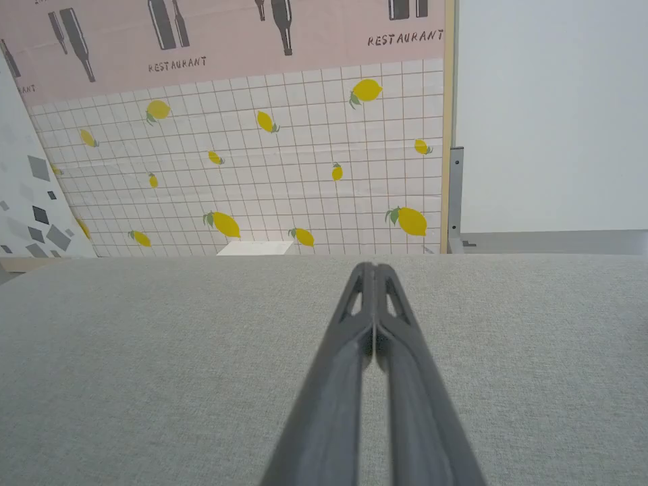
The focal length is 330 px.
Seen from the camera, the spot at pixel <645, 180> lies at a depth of 0.864 m.
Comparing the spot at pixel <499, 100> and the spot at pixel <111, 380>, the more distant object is the spot at pixel <499, 100>.
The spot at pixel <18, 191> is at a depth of 1.267 m.
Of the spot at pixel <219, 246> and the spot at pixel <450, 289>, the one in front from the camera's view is the spot at pixel <450, 289>.
